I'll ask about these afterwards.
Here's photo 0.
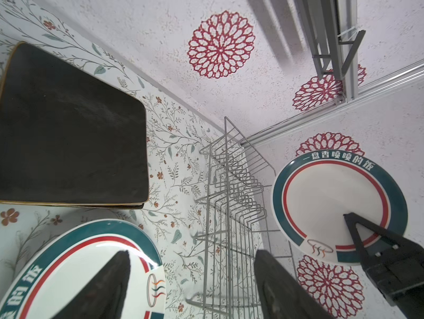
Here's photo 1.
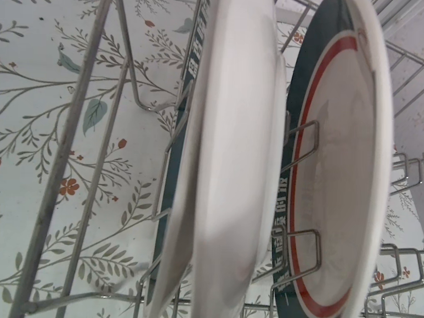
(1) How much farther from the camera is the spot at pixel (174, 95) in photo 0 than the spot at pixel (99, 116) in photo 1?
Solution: 10.9 inches
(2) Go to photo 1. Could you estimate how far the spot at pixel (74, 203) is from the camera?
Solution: 8.8 inches
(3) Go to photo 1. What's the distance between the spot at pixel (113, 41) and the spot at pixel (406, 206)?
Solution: 15.1 inches
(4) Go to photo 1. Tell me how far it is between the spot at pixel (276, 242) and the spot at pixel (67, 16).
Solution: 10.3 inches
